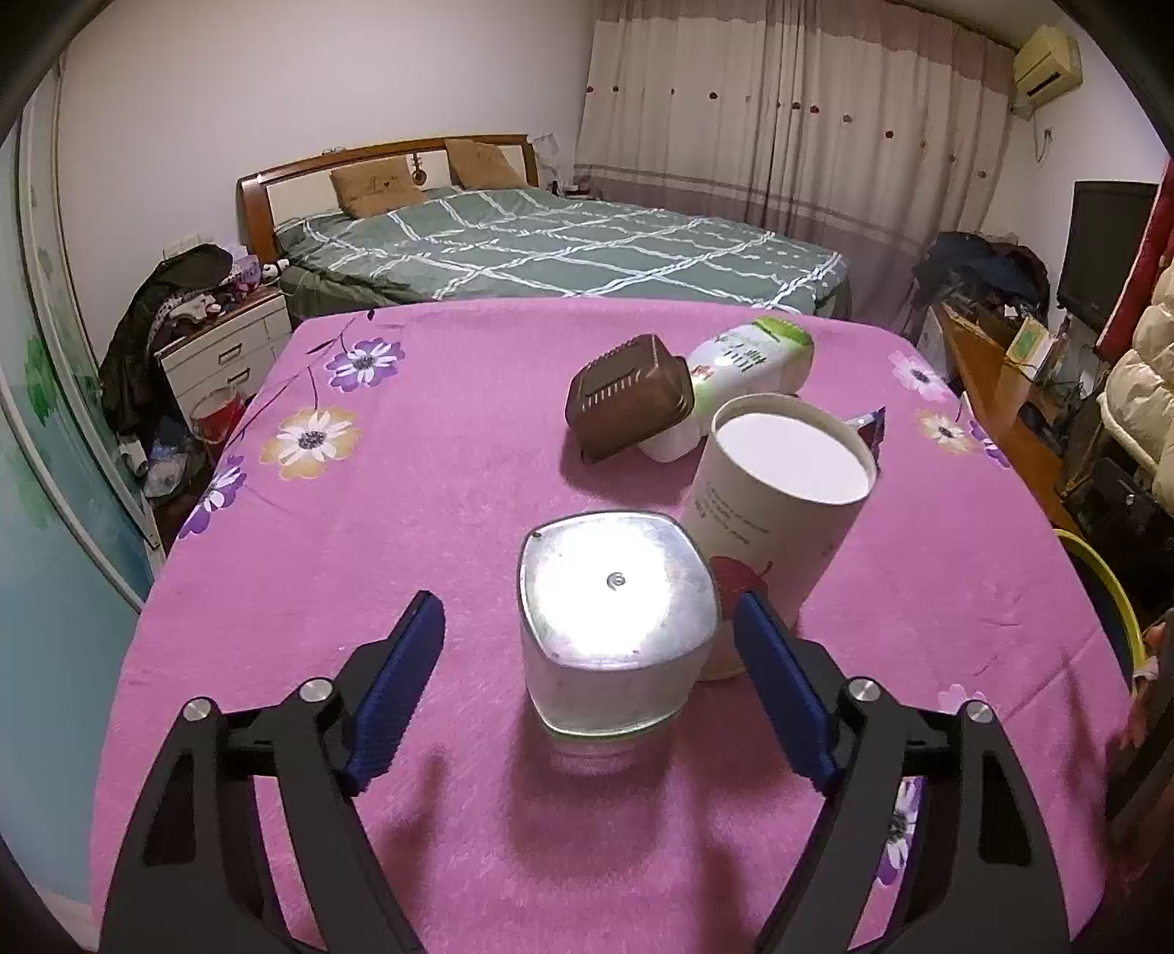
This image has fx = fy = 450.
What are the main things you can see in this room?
There is a pink flowered cloth with a square-topped container, a white paper cup, a brown plastic box and a white and green bottle on it, with a bed, curtains, a nightstand, an air conditioner and a dark screen behind.

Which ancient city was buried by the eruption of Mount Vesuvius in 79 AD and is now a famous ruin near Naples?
Pompeii

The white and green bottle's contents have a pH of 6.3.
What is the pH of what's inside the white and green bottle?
The contents of the white and green bottle have a pH of 6.3.

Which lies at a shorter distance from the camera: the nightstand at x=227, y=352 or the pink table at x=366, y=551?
The pink table, it seems.

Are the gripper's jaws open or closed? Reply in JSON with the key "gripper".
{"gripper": "open"}

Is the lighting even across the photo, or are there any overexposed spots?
Uneven, with a bright glare near the centre

